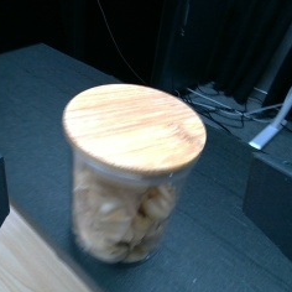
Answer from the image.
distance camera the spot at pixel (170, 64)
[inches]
75.4 in
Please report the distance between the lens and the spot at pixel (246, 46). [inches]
87.3 in
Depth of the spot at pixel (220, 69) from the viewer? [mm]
2412 mm
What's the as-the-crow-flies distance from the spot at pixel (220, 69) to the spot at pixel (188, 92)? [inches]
13.3 in
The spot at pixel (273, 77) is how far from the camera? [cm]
231.6 cm
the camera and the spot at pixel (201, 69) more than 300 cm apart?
no
